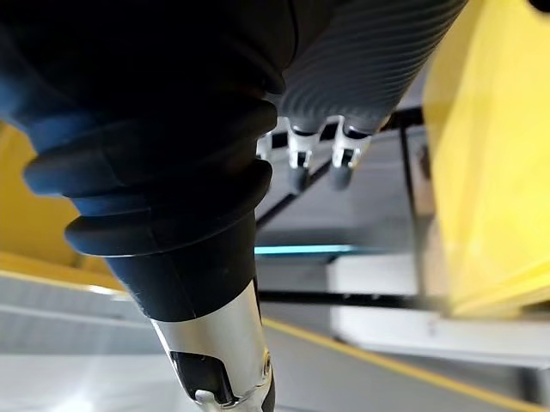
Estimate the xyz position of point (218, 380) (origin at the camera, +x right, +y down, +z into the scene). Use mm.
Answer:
(-15, 49, 79)

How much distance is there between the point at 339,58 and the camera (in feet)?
0.217

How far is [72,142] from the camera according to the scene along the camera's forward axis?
0.162 ft

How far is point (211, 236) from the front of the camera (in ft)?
0.204

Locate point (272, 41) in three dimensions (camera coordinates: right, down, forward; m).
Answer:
(0.001, -0.035, 0.052)

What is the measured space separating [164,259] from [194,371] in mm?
38

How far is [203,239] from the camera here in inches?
2.39

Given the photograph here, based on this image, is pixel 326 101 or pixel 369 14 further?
pixel 326 101

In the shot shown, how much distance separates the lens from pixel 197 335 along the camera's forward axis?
7.2cm

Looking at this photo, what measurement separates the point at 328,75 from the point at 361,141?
68mm

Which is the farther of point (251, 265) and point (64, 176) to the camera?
point (251, 265)

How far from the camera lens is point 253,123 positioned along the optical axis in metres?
0.056

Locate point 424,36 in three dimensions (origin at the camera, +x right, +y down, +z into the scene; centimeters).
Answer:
(3.6, -4.3, 6.1)

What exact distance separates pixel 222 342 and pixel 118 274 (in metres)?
0.035

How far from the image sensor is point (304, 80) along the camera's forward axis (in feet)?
0.244

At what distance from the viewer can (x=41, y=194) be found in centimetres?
6.4

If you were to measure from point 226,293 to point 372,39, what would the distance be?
7.4cm

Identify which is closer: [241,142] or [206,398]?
[241,142]

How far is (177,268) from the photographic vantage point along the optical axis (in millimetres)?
64
